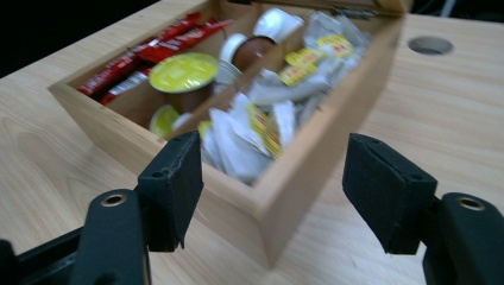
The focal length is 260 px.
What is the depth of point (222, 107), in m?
0.183
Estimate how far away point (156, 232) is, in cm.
7.2
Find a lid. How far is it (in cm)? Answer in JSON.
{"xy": [184, 73], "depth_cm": 19.0}
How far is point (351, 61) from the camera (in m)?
0.186
